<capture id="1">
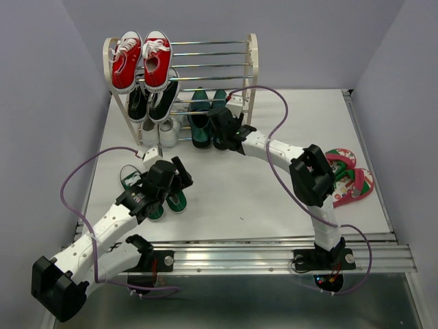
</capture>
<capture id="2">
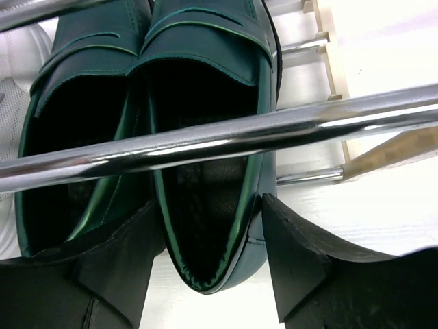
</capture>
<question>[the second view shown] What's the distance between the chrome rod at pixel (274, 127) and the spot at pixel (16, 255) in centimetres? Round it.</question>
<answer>Approx. 28 cm</answer>
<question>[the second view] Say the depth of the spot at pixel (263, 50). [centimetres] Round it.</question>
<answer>Approx. 16 cm</answer>
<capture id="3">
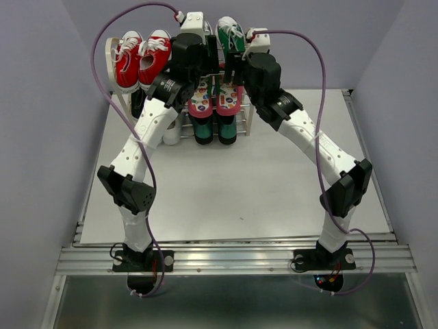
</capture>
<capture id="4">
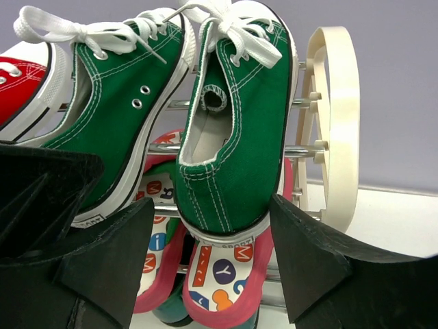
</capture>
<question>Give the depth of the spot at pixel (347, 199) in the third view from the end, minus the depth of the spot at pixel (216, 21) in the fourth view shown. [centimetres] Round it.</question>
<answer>7 cm</answer>
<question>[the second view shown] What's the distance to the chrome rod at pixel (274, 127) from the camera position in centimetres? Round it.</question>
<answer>Approx. 7 cm</answer>
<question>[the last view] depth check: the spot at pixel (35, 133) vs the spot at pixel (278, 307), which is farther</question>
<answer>The spot at pixel (278, 307)</answer>
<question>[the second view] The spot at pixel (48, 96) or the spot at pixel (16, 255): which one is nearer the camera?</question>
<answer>The spot at pixel (48, 96)</answer>
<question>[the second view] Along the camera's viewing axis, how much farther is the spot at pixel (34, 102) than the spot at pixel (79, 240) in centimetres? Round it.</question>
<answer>Approx. 10 cm</answer>
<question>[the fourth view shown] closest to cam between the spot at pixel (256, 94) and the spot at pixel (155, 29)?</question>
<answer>The spot at pixel (256, 94)</answer>
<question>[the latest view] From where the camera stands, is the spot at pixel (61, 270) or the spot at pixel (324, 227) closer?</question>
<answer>The spot at pixel (61, 270)</answer>
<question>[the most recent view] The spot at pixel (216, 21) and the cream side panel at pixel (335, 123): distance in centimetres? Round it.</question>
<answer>Approx. 9 cm</answer>
